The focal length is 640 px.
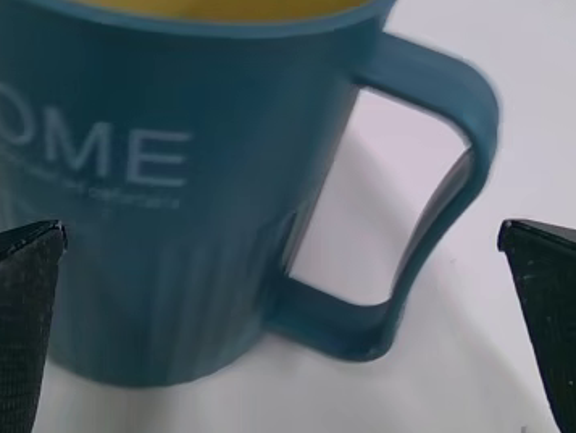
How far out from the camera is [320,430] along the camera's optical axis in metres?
0.145

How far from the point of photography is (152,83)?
0.084m

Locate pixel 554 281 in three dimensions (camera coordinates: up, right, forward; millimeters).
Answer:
(-9, 36, 90)

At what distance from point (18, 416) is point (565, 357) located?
0.234 feet

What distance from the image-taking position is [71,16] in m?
0.078

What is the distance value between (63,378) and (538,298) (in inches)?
3.91

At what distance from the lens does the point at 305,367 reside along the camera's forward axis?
0.511 feet

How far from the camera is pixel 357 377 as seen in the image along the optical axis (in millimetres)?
157

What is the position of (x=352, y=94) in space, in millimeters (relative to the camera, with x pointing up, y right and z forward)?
(21, 11, 112)

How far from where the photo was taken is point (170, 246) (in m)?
0.108

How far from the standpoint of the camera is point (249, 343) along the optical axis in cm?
15.0

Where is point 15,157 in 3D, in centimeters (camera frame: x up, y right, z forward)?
(0.9, -4.4, 9.9)

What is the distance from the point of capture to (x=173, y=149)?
93 mm

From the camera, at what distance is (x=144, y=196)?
98 millimetres

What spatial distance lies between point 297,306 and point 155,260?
1.87 inches

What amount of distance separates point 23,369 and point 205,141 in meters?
0.040

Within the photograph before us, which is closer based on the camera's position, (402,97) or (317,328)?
(402,97)

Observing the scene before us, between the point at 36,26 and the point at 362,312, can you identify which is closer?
the point at 36,26

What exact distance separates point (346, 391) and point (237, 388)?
26 mm

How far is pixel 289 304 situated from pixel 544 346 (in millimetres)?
65
